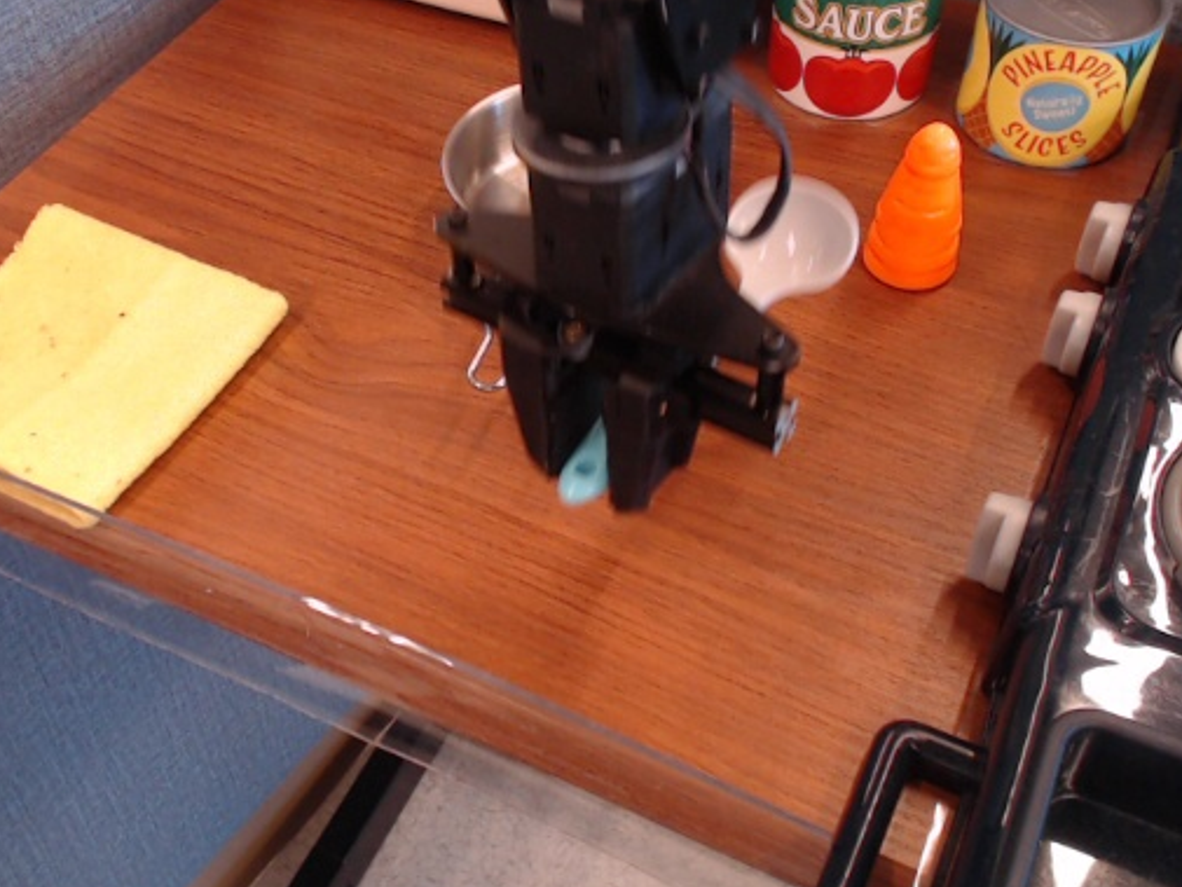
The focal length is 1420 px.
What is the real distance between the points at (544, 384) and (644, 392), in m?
0.036
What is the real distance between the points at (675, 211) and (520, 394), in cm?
6.9
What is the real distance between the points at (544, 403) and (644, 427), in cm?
3.4
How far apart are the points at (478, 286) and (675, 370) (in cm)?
6.2
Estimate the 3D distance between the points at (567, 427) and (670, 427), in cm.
4.7
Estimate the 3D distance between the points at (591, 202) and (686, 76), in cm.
3.8
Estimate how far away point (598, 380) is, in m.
0.389
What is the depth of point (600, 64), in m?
0.288
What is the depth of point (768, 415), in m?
0.331
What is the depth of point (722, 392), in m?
0.338
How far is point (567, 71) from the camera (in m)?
0.295
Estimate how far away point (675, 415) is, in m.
0.344
